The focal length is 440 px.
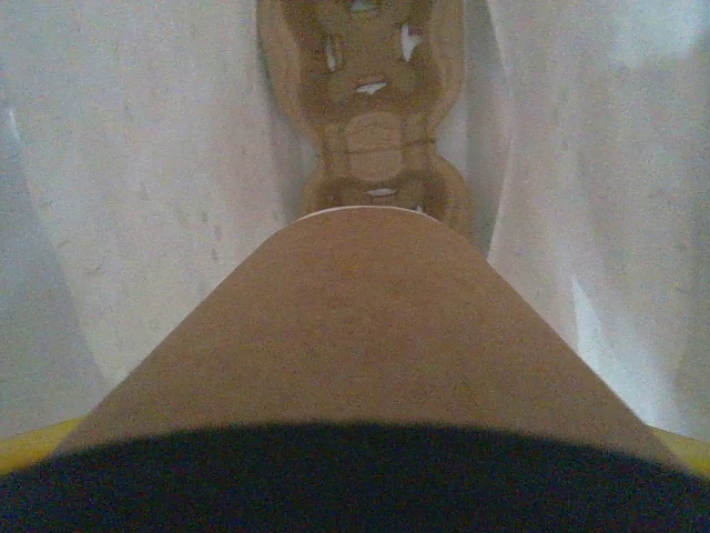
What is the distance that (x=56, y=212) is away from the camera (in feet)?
1.07

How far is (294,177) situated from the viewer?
0.992 ft

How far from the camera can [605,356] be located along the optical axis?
335 mm

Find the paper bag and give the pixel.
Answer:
(133, 189)

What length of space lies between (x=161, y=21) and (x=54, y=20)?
71 millimetres

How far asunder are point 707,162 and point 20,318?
524 millimetres

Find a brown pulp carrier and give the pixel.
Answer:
[372, 112]

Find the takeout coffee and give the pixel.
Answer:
(367, 322)

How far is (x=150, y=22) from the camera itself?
26.9 cm

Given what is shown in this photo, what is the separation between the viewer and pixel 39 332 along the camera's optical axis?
366 mm

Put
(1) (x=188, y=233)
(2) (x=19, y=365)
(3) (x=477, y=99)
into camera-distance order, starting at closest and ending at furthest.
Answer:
(3) (x=477, y=99) < (1) (x=188, y=233) < (2) (x=19, y=365)

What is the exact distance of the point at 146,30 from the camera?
271mm

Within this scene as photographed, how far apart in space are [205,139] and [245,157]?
30 millimetres

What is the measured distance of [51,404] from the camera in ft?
1.28

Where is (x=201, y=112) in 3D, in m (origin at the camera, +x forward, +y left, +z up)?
(0.295, 0.103, 0.104)

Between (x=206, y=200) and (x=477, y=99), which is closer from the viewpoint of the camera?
(x=477, y=99)

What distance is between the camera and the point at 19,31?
0.28 meters

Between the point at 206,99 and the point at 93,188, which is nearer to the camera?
the point at 206,99

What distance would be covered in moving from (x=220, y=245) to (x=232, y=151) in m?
0.07

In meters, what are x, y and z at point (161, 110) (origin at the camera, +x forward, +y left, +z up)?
(0.295, 0.131, 0.106)
